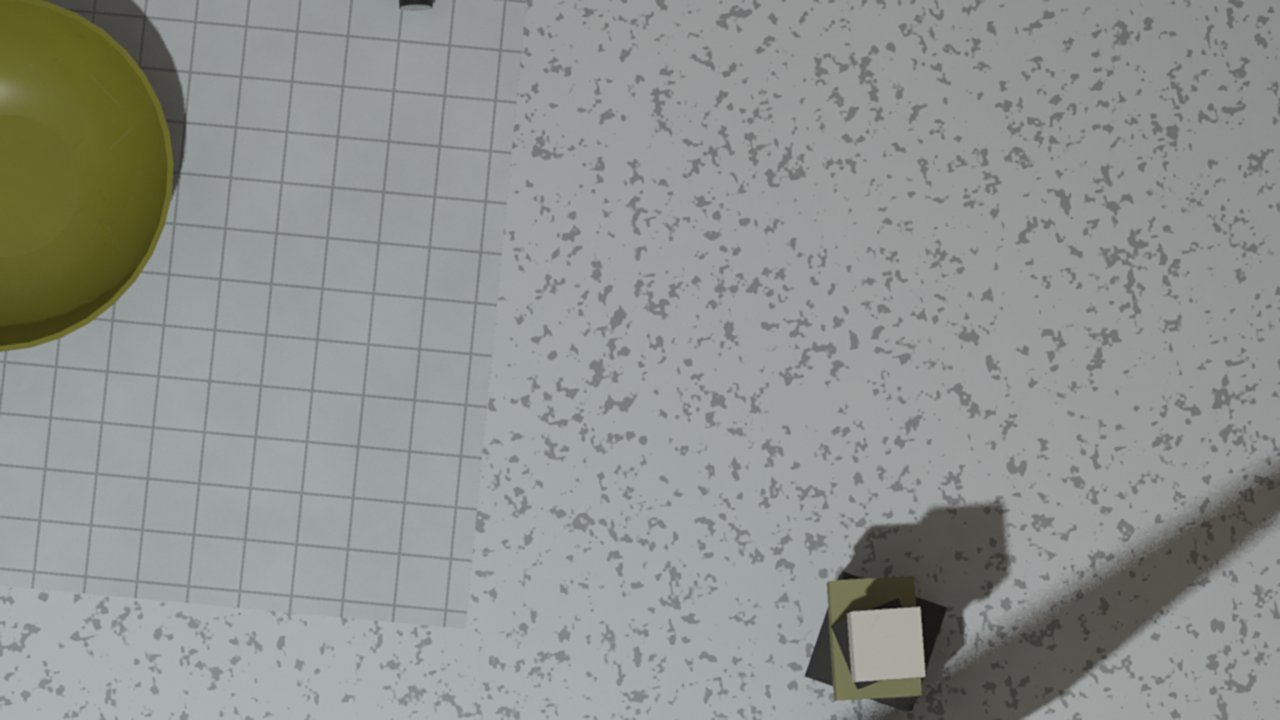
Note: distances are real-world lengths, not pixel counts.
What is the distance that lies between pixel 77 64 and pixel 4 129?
55 millimetres

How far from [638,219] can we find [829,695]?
0.27m

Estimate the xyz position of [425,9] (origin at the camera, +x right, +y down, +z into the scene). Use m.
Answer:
(-0.114, -0.187, 2.167)

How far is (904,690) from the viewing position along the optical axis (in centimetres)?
205.5

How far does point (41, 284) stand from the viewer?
2.15 metres

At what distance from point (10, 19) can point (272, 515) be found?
0.967ft

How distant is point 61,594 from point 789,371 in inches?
15.84

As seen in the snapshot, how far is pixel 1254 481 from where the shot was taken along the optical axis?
7.054 feet

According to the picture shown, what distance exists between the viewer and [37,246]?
2.15 metres

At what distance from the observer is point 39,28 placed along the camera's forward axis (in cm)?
213.6

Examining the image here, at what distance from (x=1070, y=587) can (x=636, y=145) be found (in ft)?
1.08

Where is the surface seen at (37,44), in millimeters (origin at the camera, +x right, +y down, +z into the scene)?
(-318, -167, 2145)

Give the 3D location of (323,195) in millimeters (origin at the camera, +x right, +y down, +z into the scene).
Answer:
(-168, -88, 2162)

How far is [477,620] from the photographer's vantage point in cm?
214.2

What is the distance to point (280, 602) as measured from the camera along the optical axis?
214.2 centimetres

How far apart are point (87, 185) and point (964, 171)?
1.531 ft

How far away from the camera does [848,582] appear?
206.0 centimetres

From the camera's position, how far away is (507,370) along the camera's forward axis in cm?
215.4
